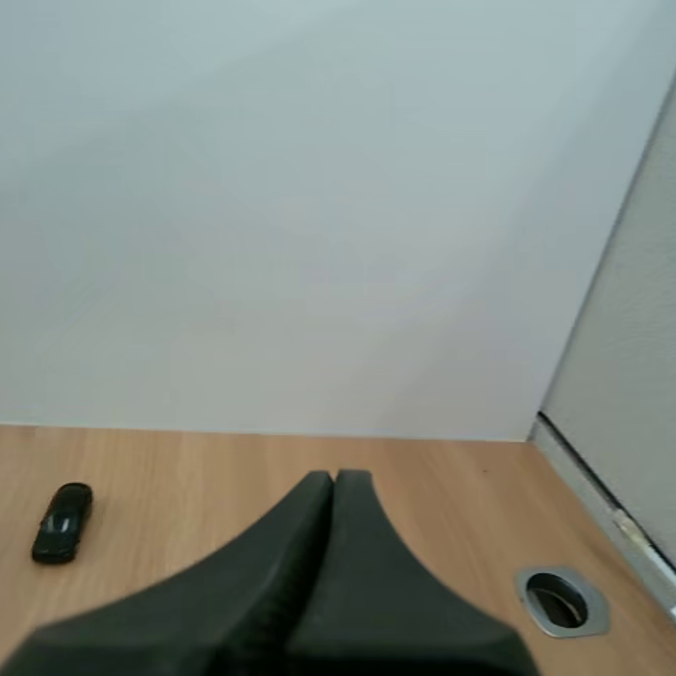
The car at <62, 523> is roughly 28mm across.
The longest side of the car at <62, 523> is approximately 63mm.
